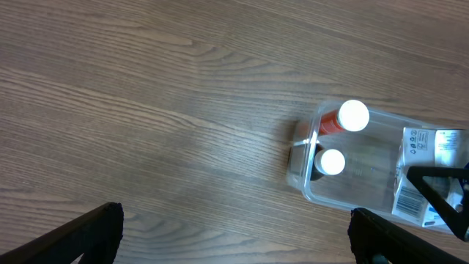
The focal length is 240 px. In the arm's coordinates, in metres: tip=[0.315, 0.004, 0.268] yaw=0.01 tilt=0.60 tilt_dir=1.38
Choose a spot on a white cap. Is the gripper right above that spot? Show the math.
White cap: pixel (354, 114)
Where the gripper would land: (209, 176)
Error right in the picture ≈ 0.149 m
Error up in the picture ≈ 0.076 m
Picture right, in the arm's axes = (cos(yaw), sin(yaw)) = (cos(0.01), sin(0.01)) = (1.000, 0.010)
Picture up, in the arm's axes = (-sin(yaw), cos(yaw)) = (-0.010, 1.000)
Move = error right * picture right + error up * picture up = 0.149 * (1.000, 0.010) + 0.076 * (-0.010, 1.000) = (0.148, 0.077) m
Goal = tip + move = (0.315, 0.004) + (0.148, 0.077) = (0.463, 0.081) m
Distance to move = sqrt(0.148^2 + 0.077^2) = 0.167 m
Lined up (within 0.02 m)? 0.167 >= 0.02, so no
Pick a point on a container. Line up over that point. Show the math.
Container: pixel (360, 187)
Where the gripper would land: (209, 176)
Error right in the picture ≈ 0.252 m
Error up in the picture ≈ -0.018 m
Picture right, in the arm's axes = (cos(yaw), sin(yaw)) = (cos(0.01), sin(0.01)) = (1.000, 0.010)
Picture up, in the arm's axes = (-sin(yaw), cos(yaw)) = (-0.010, 1.000)
Move = error right * picture right + error up * picture up = 0.252 * (1.000, 0.010) + (-0.018) * (-0.010, 1.000) = (0.252, -0.015) m
Goal = tip + move = (0.315, 0.004) + (0.252, -0.015) = (0.567, -0.011) m
Distance to move = sqrt(0.252^2 + (-0.015)^2) = 0.252 m
Lined up already (within 0.02 m)? 0.252 >= 0.02, so no
